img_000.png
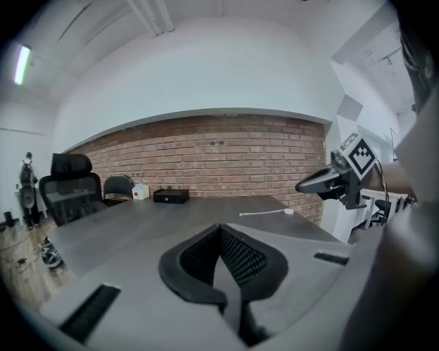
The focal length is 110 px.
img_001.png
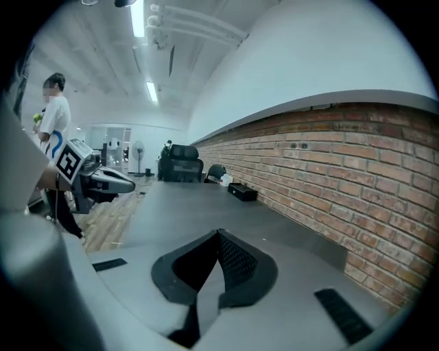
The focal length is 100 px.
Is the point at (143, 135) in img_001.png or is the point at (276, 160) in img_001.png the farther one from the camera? point at (143, 135) in img_001.png
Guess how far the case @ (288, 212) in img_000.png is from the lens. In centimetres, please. 49.2
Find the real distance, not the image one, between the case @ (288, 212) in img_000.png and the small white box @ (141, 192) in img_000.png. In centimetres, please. 107.3
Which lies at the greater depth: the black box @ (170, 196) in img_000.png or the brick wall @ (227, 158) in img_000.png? brick wall
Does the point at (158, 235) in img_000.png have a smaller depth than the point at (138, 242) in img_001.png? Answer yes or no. No
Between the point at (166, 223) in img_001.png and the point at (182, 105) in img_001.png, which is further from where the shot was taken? point at (182, 105) in img_001.png
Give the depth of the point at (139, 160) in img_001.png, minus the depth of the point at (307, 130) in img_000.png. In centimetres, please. 272.4
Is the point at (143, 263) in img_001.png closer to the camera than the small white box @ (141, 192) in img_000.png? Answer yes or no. Yes
